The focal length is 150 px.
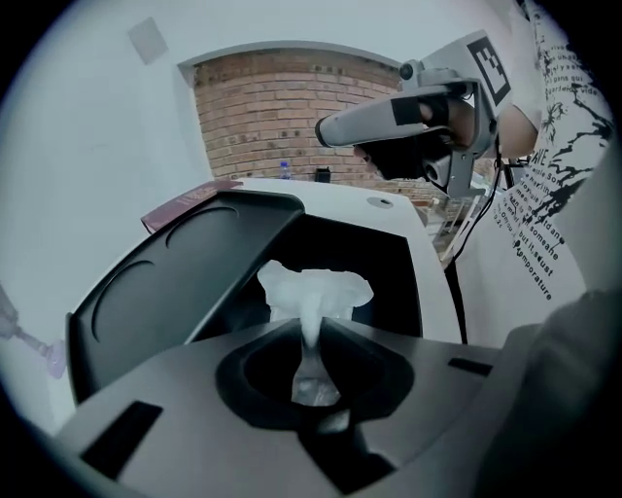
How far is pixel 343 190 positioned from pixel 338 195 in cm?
5.8

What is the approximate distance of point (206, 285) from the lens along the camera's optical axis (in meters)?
0.090

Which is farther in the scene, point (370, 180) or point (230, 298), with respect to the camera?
point (370, 180)

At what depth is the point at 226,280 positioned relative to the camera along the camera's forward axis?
0.307 feet

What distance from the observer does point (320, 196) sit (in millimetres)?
389

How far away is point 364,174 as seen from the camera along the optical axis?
114.8 cm

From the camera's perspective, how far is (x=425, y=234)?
0.257m

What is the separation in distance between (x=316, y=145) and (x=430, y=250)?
1.038 metres

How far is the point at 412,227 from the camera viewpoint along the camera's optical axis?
27.8 cm

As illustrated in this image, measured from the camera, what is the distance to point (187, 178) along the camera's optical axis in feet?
2.257

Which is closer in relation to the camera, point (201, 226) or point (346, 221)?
point (201, 226)

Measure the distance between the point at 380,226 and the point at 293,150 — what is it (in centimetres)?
95.1

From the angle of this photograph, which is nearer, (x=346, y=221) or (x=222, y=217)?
(x=222, y=217)

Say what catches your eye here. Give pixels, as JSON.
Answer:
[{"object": "crumpled white tissue wad", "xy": [316, 291]}]

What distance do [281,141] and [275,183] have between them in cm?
63.5

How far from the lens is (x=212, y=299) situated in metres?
0.082

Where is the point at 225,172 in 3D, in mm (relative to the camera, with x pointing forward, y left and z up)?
(925, 620, 559)

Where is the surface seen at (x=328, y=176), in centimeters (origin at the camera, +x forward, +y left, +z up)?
(101.2, -13.7, 53.0)
